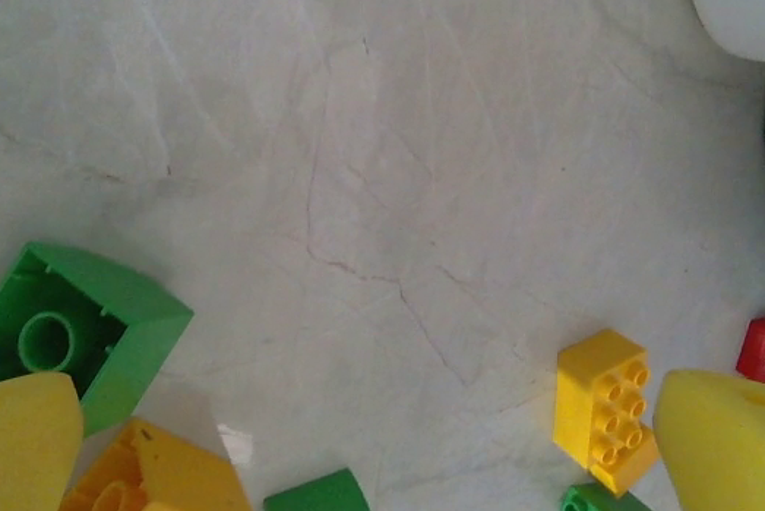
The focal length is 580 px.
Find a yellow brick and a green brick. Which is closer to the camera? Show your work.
Yellow brick: pixel (598, 431), depth ≈ 23.5 cm
Green brick: pixel (593, 508), depth ≈ 26.1 cm
Comparison: 23.5 < 26.1
Closer: yellow brick
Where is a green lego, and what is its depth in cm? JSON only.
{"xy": [75, 314], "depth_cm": 12.8}
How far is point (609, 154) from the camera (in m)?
0.220
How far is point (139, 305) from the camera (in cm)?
12.7
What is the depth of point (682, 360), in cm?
29.1
